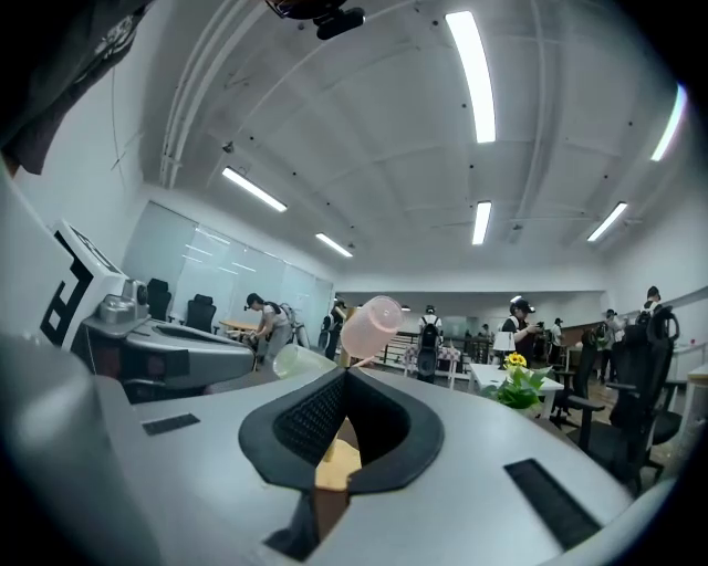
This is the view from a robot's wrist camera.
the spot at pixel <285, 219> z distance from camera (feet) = 13.3
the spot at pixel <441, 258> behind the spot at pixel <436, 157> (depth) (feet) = 6.6
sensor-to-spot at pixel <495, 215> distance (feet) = 9.0
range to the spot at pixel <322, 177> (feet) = 9.6
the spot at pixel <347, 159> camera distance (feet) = 8.2
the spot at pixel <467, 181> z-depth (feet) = 7.6
